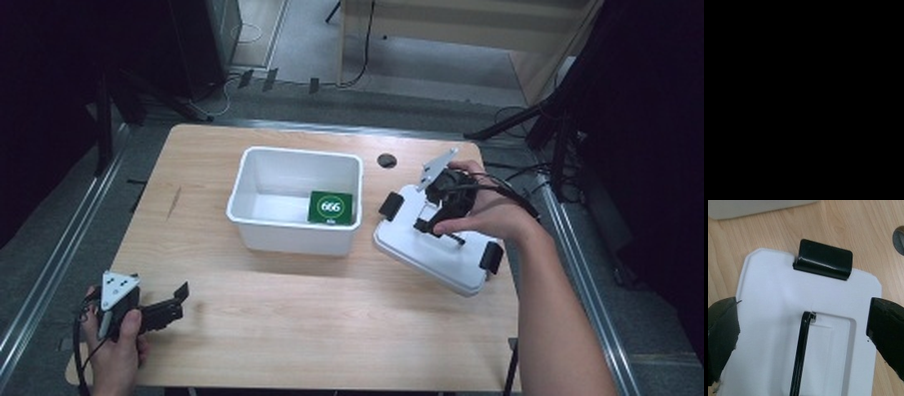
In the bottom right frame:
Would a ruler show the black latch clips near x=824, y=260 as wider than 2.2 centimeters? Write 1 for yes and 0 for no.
1
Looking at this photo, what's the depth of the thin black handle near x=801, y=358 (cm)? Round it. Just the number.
18
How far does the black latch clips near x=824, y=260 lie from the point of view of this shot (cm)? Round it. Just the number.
20
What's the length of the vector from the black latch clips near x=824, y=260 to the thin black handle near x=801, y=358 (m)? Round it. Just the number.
0.11
